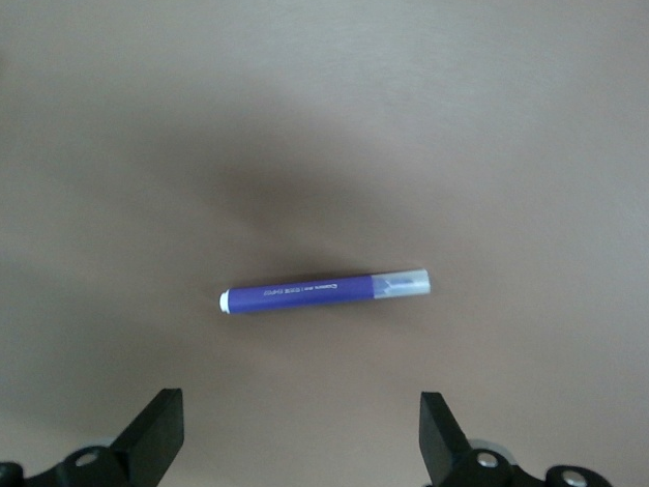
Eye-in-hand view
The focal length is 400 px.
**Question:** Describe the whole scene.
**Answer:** A purple-blue marker with a pale, translucent cap lies on a plain greyish-beige surface. Two black gripper fingers with metal fasteners reach in from the bottom edge, one on each side. Soft shadows fall across the surface around the marker.

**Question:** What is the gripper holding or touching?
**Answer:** Nothing

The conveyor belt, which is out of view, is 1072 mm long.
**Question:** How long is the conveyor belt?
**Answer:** 1072 mm

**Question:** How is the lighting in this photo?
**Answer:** The lighting is dim and uneven, with soft shadows across the surface.

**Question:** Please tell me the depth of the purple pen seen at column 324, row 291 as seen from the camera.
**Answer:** 25.1 centimeters

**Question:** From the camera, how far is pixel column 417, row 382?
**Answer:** 28.6 centimeters

